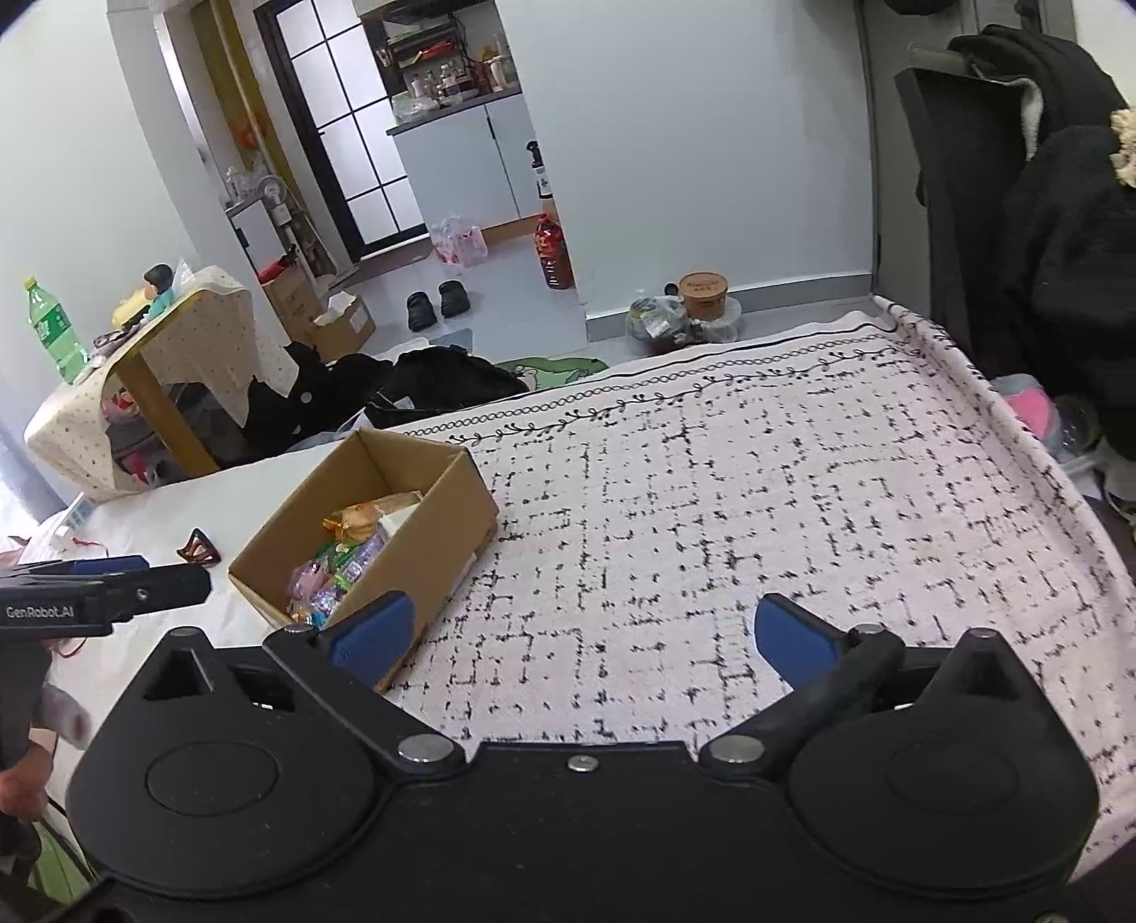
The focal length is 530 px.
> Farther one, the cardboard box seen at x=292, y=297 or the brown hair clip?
the cardboard box
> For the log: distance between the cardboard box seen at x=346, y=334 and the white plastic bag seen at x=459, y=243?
75.6 centimetres
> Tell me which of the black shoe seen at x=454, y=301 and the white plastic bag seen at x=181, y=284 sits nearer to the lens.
the white plastic bag
